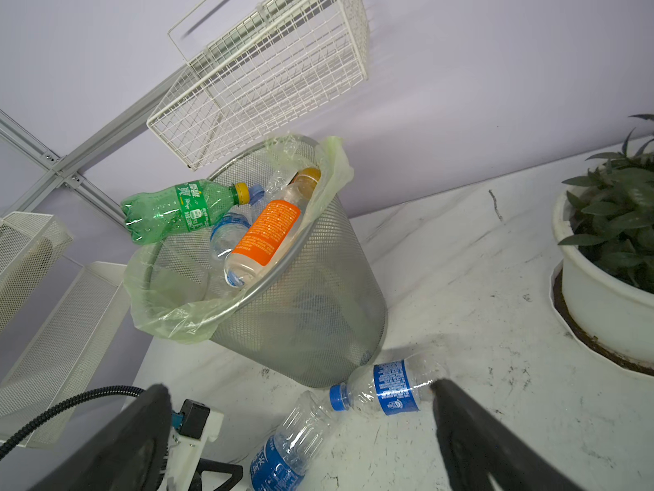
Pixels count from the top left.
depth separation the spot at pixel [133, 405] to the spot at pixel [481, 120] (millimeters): 405
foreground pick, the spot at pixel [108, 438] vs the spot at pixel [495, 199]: spot at pixel [108, 438]
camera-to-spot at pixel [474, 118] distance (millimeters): 479
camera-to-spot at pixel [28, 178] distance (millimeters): 547
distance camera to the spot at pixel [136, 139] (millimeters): 539
